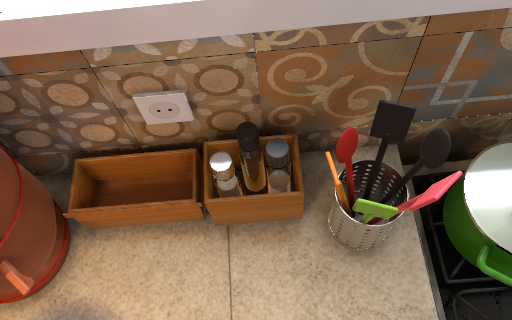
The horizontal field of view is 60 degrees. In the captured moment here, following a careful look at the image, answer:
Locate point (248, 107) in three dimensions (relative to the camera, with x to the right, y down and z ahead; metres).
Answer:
(-0.013, -0.090, 0.760)

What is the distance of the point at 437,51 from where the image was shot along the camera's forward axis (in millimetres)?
660

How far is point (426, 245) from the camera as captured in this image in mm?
872

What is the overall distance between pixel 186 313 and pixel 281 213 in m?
0.25

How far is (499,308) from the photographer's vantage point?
2.656 feet

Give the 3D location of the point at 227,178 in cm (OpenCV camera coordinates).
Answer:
(-4.6, 3.0, 71.4)

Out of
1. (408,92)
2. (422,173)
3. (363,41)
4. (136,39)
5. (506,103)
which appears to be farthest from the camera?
(422,173)

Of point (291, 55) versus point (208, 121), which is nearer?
point (291, 55)

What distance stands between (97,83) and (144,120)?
0.12 meters

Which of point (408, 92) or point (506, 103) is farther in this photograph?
point (506, 103)

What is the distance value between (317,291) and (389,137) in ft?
1.02

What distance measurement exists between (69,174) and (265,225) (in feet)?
1.41

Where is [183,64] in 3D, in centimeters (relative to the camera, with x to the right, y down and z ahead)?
(-10.7, -14.0, 64.9)

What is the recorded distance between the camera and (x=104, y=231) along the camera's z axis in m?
0.87

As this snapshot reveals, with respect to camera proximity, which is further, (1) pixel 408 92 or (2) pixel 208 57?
(1) pixel 408 92

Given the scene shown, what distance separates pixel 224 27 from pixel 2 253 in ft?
1.52

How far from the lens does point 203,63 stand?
650mm

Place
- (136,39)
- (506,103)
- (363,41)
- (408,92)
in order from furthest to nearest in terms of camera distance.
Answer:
(506,103), (408,92), (363,41), (136,39)

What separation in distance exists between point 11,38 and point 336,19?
0.42m

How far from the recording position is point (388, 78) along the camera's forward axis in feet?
2.34

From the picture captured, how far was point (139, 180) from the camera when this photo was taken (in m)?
0.90

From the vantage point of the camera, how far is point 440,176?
933 mm

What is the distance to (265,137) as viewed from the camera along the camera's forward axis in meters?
0.80
